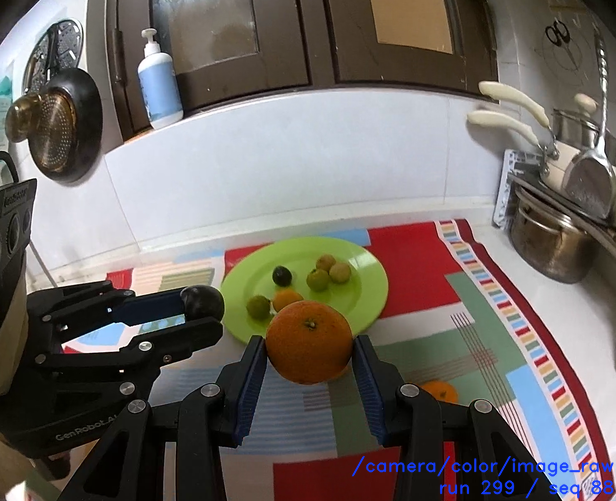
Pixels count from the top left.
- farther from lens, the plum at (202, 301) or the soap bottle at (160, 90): soap bottle
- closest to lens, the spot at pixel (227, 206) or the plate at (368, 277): plate at (368, 277)
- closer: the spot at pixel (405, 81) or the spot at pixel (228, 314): spot at pixel (228, 314)
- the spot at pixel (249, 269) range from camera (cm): 37.1
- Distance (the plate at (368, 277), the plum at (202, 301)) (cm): 23.4
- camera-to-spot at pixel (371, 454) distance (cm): 15.7
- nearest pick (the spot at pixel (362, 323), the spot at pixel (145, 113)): spot at pixel (362, 323)
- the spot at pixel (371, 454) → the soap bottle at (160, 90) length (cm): 52.2
